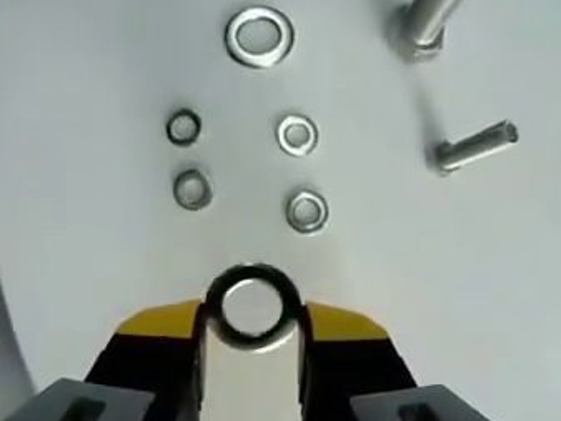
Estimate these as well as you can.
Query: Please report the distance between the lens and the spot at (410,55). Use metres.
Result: Depth: 0.157 metres.
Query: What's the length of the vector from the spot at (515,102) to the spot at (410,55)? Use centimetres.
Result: My estimate is 7.1 centimetres.
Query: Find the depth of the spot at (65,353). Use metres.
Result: Approximately 0.157 metres.
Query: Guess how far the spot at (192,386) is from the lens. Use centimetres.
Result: Around 7.3 centimetres.
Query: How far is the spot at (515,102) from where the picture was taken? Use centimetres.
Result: 16.1 centimetres, roughly.
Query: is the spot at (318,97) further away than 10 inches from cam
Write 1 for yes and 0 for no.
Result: 0
